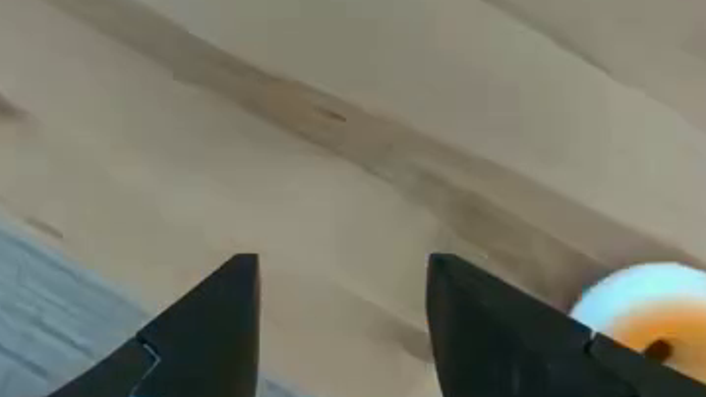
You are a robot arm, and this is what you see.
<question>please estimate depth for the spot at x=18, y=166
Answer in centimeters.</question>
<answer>18.4cm</answer>
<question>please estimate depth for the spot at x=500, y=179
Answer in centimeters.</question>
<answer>18.1cm</answer>
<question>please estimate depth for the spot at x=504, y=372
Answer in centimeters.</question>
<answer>8.0cm</answer>
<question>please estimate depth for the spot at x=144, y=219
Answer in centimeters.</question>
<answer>18.9cm</answer>
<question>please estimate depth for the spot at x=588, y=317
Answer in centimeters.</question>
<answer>18.0cm</answer>
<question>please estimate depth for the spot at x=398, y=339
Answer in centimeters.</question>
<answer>19.8cm</answer>
